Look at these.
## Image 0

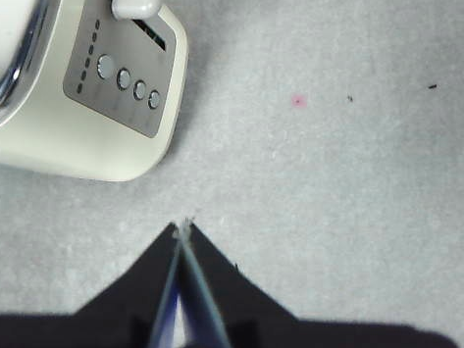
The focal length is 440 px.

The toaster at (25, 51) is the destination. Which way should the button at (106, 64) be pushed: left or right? left
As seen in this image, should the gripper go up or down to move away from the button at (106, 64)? down
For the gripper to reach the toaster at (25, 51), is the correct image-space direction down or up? up
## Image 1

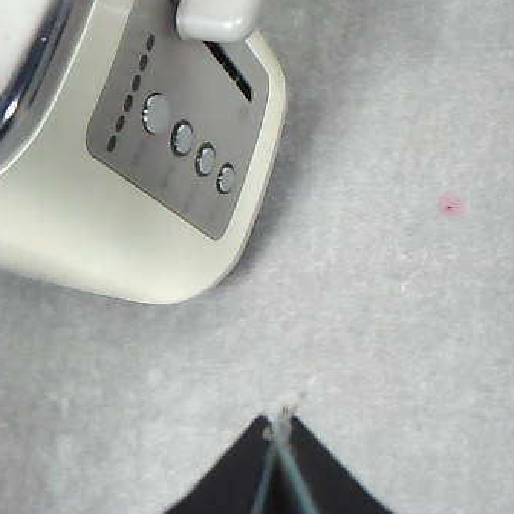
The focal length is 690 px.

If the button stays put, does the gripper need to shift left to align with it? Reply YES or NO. YES
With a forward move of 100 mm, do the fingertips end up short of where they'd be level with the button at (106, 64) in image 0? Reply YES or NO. YES
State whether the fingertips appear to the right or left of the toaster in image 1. right
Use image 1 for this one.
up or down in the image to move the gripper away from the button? down
